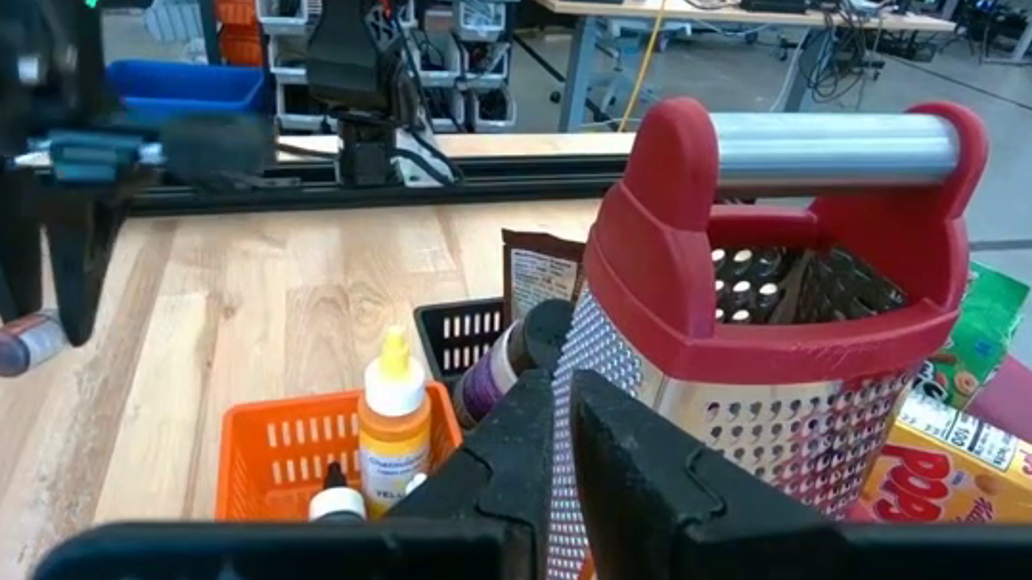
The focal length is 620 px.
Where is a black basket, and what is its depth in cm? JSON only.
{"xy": [458, 324], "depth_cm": 40.6}
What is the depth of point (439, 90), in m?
2.18
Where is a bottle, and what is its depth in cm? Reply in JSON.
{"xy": [393, 408], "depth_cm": 28.0}
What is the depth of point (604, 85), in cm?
330.1
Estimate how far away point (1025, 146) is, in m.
3.62
